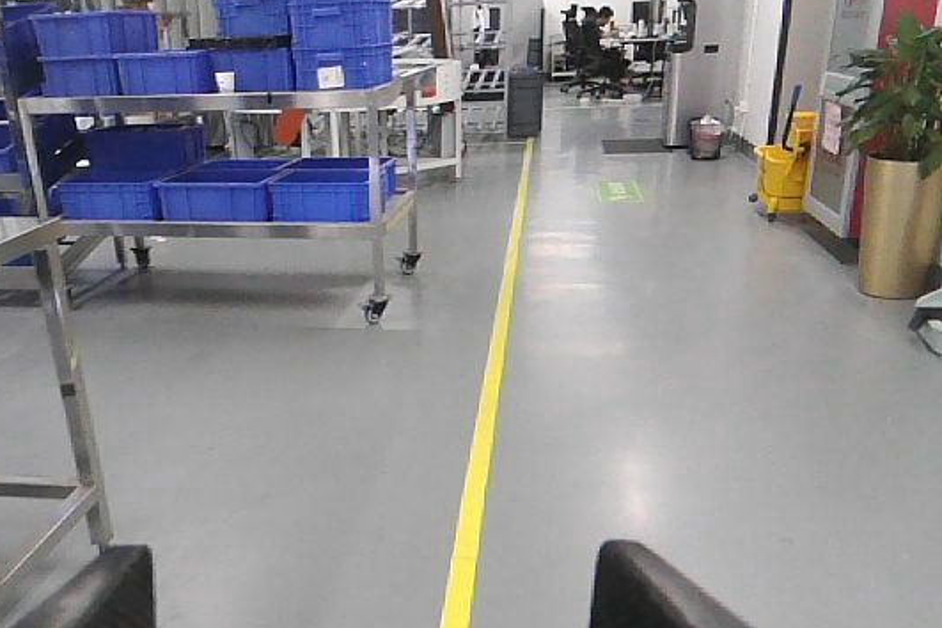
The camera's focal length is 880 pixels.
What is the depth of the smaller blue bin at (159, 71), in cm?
358.7
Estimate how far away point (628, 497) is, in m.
2.186
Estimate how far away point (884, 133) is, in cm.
352.2
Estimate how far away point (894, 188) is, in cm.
337.3
